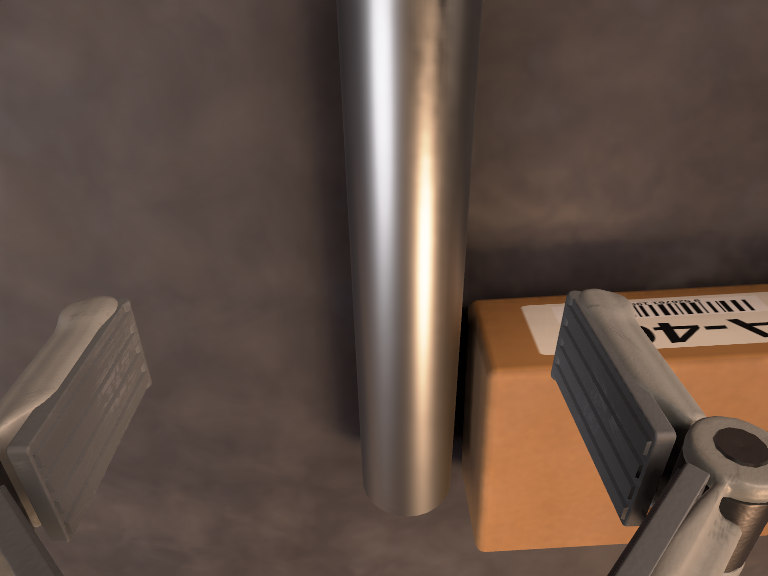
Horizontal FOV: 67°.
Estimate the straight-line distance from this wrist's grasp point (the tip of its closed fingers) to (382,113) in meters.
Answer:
0.094

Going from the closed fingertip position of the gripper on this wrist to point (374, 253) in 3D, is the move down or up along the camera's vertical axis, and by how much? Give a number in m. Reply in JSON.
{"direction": "up", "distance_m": 0.025}

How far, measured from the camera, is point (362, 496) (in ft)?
1.242

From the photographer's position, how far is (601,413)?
11.4 centimetres

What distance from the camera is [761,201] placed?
273mm

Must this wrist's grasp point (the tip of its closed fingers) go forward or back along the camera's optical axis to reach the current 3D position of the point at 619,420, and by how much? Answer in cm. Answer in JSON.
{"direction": "back", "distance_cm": 2.9}

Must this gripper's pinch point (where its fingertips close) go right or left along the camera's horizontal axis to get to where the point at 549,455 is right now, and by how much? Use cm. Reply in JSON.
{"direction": "right", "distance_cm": 8.6}

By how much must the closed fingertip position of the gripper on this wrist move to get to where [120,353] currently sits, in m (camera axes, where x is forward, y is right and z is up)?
(-0.013, -0.048, -0.003)

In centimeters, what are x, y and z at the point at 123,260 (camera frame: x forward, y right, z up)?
(27.8, -12.5, 1.3)

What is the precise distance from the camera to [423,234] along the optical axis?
0.723 feet

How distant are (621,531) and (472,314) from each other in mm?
144

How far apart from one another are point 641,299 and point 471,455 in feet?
0.390

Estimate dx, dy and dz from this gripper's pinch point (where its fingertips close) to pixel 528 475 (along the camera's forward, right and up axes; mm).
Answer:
(146, 77, -80)

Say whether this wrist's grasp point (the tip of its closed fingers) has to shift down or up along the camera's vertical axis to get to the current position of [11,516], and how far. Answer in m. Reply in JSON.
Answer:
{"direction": "down", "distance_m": 0.021}

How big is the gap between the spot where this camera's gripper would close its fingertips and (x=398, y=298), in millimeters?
102

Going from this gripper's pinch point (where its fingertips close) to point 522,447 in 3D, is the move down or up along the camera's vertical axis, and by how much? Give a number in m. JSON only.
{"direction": "down", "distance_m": 0.063}

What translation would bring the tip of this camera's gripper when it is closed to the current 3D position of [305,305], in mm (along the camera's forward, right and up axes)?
(160, -33, 2)

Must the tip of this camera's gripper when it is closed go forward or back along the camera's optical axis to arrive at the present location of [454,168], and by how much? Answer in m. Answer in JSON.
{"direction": "forward", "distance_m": 0.076}

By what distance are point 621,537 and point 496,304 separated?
0.146 m

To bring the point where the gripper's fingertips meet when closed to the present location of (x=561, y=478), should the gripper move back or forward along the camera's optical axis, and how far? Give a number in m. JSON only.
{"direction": "forward", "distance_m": 0.148}
